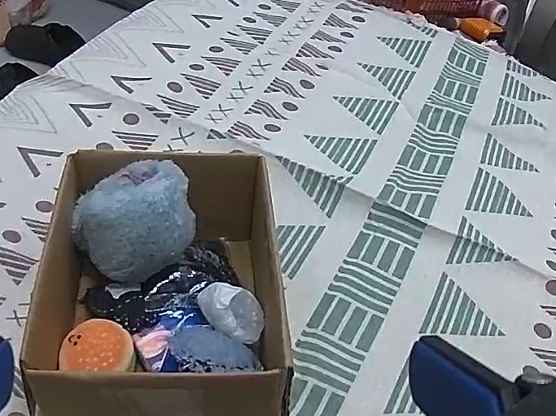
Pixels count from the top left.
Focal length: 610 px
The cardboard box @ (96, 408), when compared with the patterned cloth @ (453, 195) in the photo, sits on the left.
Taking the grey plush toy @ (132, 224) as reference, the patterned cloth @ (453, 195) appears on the right side in the photo.
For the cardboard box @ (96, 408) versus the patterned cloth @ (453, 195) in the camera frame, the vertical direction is down.
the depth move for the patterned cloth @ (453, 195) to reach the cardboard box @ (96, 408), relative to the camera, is closer
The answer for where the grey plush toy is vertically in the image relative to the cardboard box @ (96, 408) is up.
